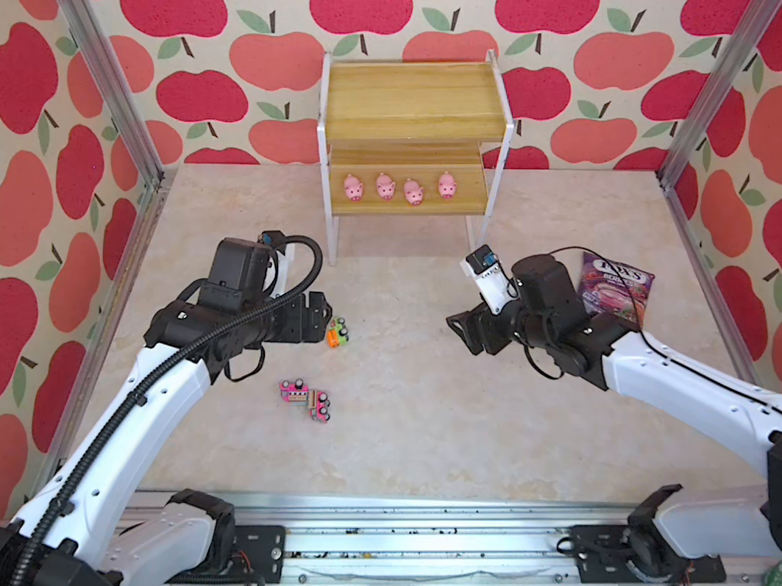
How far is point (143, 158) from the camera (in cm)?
121.4
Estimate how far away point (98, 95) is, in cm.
106.7
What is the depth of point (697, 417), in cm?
51.6
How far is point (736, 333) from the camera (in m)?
1.03
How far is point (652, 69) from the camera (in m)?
1.08
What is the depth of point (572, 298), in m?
0.67
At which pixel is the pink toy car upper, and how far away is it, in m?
(296, 392), 0.885 m
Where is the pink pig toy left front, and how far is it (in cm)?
(352, 187), 95.8 cm
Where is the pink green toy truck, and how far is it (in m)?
(318, 401), 0.874 m
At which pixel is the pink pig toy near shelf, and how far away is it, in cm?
(447, 184), 96.3 cm
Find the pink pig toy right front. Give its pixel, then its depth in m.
(385, 186), 0.959 m
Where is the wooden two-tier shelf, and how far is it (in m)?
(418, 137), 0.823 m
